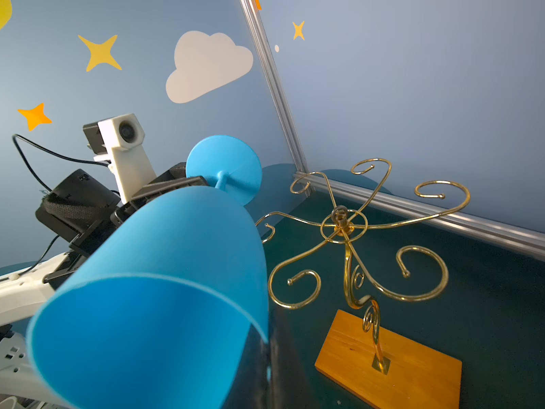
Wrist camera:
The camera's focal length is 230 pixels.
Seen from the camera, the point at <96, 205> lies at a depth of 0.266 m.
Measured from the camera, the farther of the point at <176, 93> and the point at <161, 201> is the point at <176, 93>.
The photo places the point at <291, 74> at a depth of 0.750 m.
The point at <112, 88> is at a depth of 0.580 m.
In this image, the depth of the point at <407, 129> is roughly 0.560 m.
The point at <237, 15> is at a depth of 0.702 m.
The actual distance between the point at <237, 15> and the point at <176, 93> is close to 0.313 m.
